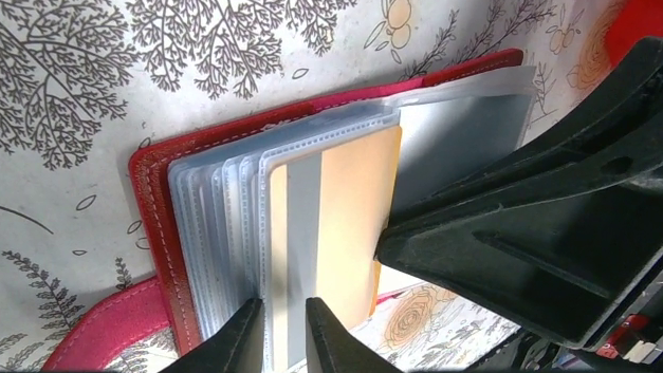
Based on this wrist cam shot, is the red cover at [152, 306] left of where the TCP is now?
yes
